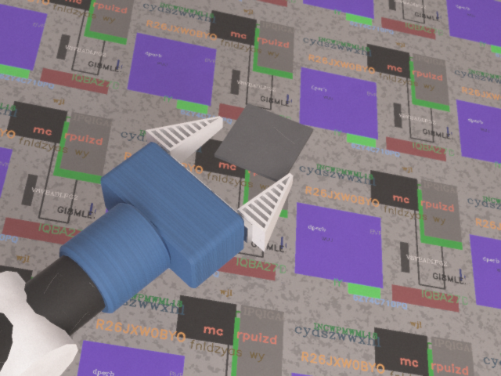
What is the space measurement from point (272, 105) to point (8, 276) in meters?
0.447

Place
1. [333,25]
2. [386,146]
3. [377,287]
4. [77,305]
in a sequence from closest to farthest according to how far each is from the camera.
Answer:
1. [77,305]
2. [377,287]
3. [386,146]
4. [333,25]

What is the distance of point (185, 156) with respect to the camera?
2.714 feet

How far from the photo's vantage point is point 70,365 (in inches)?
33.13

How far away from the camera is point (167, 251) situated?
0.748 meters

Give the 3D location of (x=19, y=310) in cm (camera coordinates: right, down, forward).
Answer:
(-16.9, 9.0, 69.3)

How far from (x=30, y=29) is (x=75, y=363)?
402 mm

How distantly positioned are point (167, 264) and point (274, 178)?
0.396 ft

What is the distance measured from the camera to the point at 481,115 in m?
1.145

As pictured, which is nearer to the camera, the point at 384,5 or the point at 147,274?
the point at 147,274

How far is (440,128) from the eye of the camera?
1.117 metres

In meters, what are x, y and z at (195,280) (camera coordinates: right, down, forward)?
(-0.044, 0.074, 0.754)

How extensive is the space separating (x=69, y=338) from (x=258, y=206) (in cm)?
18.4

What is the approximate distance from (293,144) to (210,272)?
139mm

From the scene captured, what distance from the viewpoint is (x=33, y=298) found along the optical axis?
0.706m

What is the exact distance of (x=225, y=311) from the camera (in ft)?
2.983

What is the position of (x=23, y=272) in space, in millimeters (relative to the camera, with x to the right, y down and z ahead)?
(-211, 79, 882)

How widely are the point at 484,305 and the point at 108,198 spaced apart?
1.401 feet

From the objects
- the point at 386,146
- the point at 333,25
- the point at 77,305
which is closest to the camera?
the point at 77,305

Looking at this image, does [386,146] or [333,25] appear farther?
[333,25]

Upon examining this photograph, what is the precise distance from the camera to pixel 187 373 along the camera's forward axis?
0.864 metres

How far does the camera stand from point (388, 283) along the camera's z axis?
3.194 ft

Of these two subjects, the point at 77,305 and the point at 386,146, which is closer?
the point at 77,305
